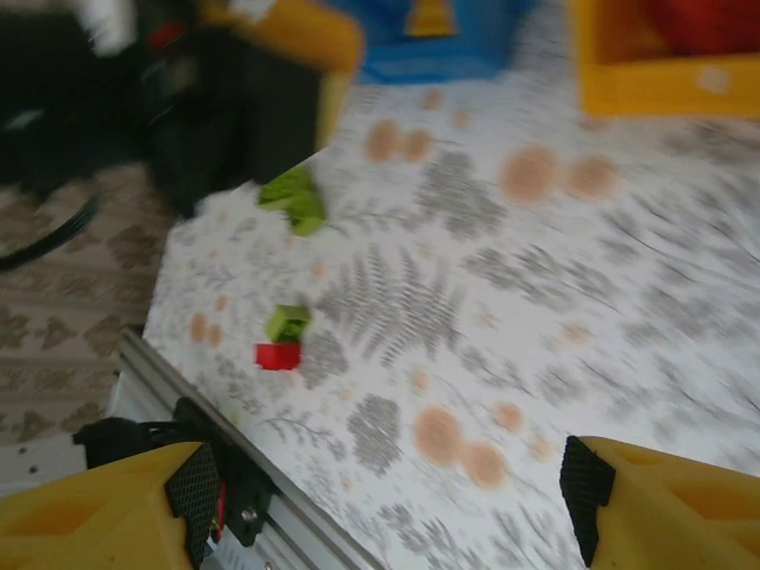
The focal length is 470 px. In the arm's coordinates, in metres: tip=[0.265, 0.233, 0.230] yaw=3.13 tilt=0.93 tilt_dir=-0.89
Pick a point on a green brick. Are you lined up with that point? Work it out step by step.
Green brick: pixel (295, 200)
Where the gripper would land, going straight down: (638, 412)
Error right in the image ≈ -0.265 m
Error up in the image ≈ 0.193 m
Image right, in the arm's axes = (cos(yaw), sin(yaw)) = (cos(3.13), sin(3.13)) = (-1.000, 0.012)
Image up, in the arm's axes = (-sin(yaw), cos(yaw)) = (-0.012, -1.000)
Move = error right * image right + error up * image up = -0.265 * (-1.000, 0.012) + 0.193 * (-0.012, -1.000) = (0.263, -0.196) m
Goal = tip + move = (0.265, 0.233) + (0.263, -0.196) = (0.528, 0.037) m
Length of the move = sqrt(0.263^2 + (-0.196)^2) = 0.328 m
Lined up (within 0.02 m)? 0.328 >= 0.02, so no
